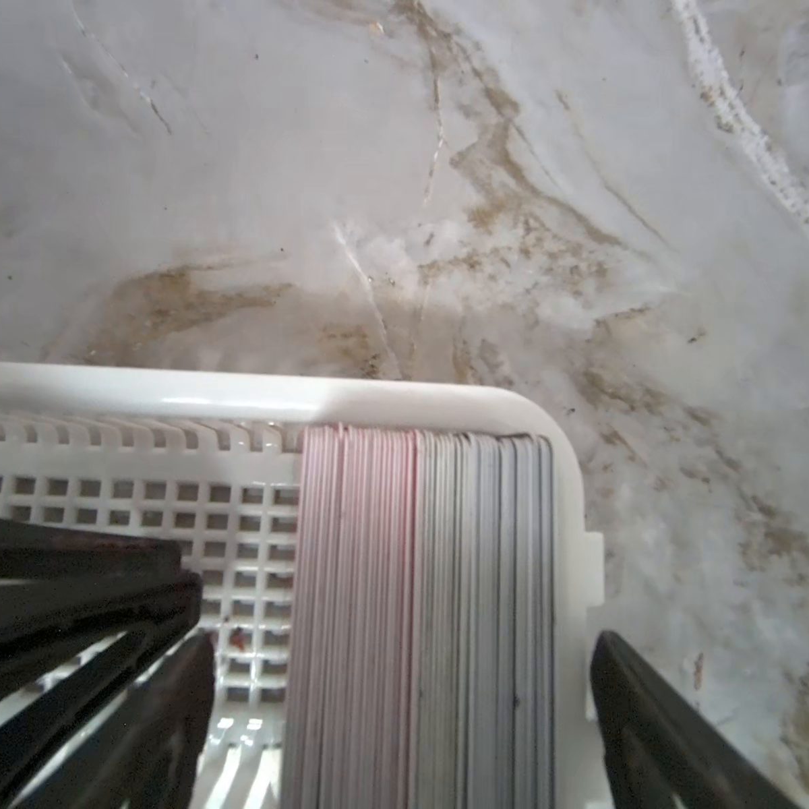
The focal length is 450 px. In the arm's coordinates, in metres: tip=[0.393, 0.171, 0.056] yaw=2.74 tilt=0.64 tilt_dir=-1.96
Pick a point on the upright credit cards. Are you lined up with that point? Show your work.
Upright credit cards: pixel (359, 594)
Going straight down, the gripper lands at: (405, 660)
Gap right in the picture ≈ -0.008 m
Gap up in the picture ≈ 0.016 m
Picture right, in the arm's axes = (cos(yaw), sin(yaw)) = (cos(2.74), sin(2.74)) = (-0.920, 0.391)
Picture up, in the arm's axes = (-sin(yaw), cos(yaw)) = (-0.391, -0.920)
Move = gap right × picture right + gap up × picture up = -0.008 × (-0.920, 0.391) + 0.016 × (-0.391, -0.920) = (0.001, -0.018) m
Target = tip + move = (0.393, 0.171) + (0.001, -0.018) = (0.394, 0.153) m
Length of the move = √(0.001² + (-0.018)²) = 0.018 m
Lined up (within 0.02 m)? 0.018 < 0.02, so yes
